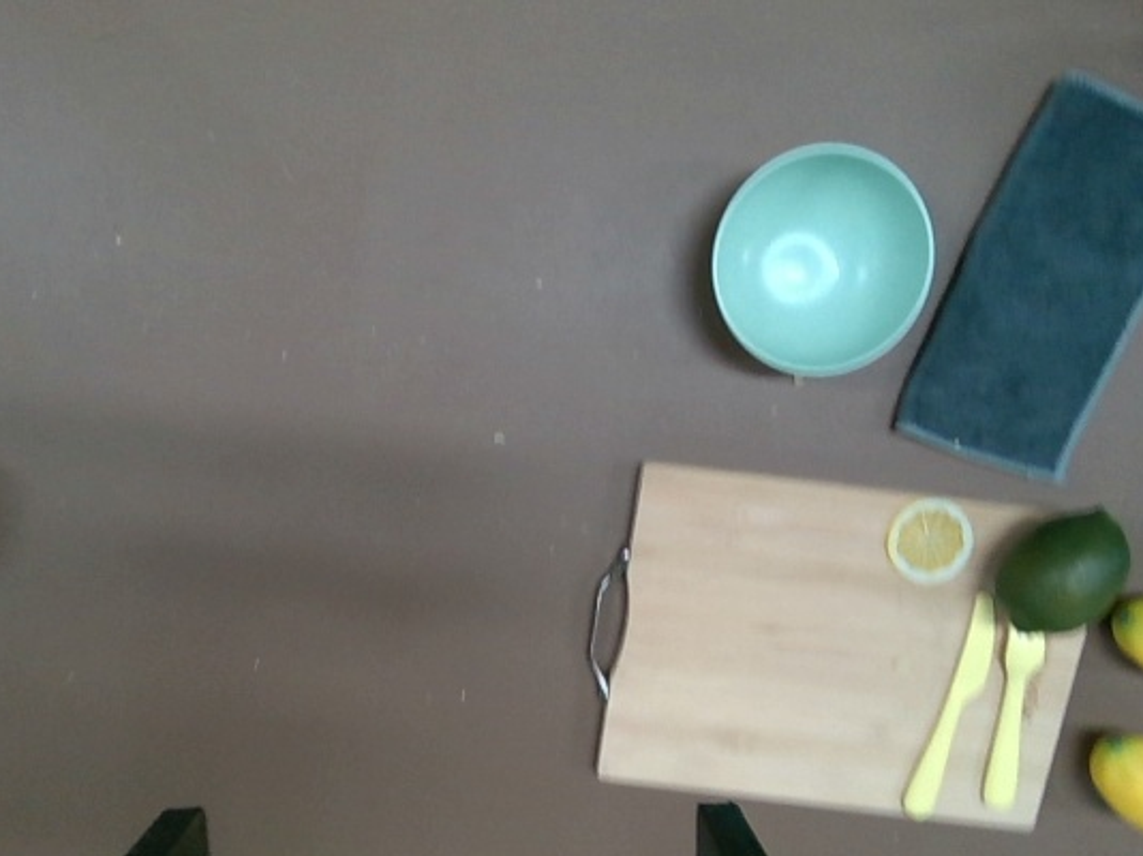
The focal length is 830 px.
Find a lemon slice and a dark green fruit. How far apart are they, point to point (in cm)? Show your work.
Lemon slice: pixel (930, 540), depth ≈ 57.3 cm
Dark green fruit: pixel (1064, 572), depth ≈ 51.6 cm
Gap across the image ≈ 5.9 cm
Depth gap = 57.3 − 51.6 = 5.7 cm
Straight-line distance = √(gap across the image² + depth gap²) = √(5.9² + 5.7²) = 8.2 cm
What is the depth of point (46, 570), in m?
0.61
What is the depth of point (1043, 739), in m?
0.60
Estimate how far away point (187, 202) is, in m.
0.56
